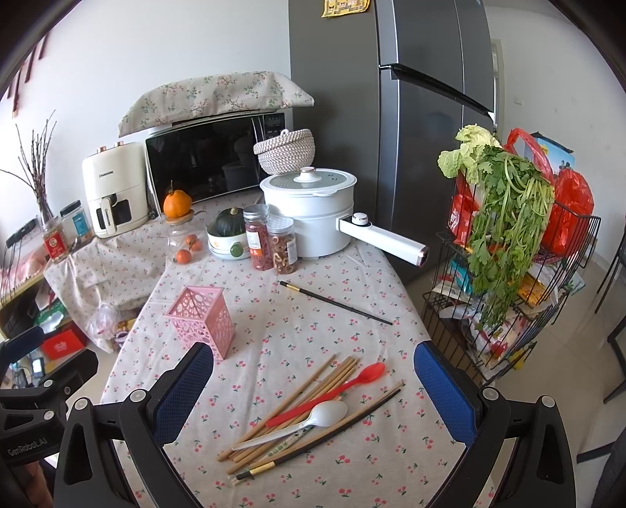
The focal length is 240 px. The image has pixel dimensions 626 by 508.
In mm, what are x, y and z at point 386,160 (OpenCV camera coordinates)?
(207, -333, 620)

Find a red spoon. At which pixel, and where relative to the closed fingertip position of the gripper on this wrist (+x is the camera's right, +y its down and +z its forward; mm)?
(340, 387), offset (35, 120, 181)

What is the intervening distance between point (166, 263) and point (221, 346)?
0.532 meters

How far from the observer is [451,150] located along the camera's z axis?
708 mm

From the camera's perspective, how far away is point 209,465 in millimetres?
214

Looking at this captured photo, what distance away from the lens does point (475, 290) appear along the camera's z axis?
1.020 feet

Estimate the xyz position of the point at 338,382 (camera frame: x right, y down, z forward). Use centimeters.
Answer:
(3.3, 15.5, 32.4)

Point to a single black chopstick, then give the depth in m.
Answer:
[337, 303], 0.461 m

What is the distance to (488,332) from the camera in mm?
384

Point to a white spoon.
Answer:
[305,424]

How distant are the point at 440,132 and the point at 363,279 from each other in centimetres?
59.6

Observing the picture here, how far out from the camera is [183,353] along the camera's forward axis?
370 millimetres

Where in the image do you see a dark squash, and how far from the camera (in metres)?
(229, 221), 0.574 metres

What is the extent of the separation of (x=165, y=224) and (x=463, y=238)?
831 millimetres

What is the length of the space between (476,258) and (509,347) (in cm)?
23.3

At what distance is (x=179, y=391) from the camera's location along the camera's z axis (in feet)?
0.238

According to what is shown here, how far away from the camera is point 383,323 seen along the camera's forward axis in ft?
1.368

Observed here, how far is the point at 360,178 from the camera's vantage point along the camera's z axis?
2.437 ft

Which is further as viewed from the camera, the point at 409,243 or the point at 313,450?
the point at 409,243

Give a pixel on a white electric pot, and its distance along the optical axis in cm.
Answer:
(313, 207), 49.8 cm
